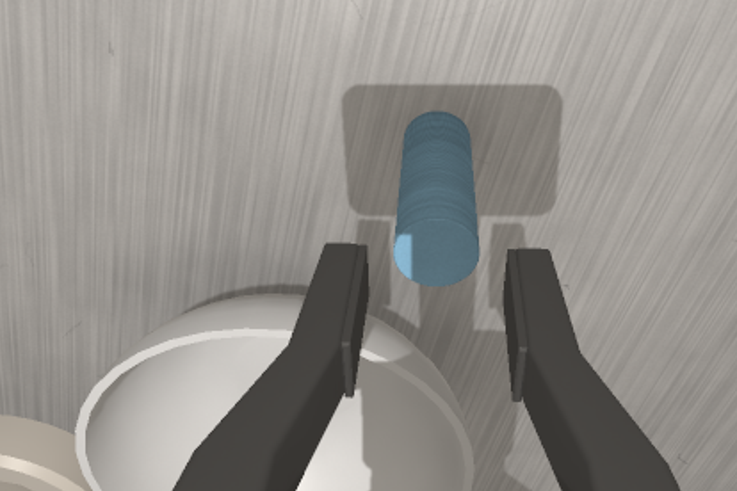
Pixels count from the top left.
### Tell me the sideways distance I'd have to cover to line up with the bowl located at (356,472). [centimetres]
Left by 3.4 cm

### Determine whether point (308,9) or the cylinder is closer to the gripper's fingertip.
The cylinder

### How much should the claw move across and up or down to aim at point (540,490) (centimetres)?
Right by 4.4 cm / down by 18.0 cm

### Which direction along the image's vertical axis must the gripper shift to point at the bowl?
Down

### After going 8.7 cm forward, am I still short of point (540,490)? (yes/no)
No

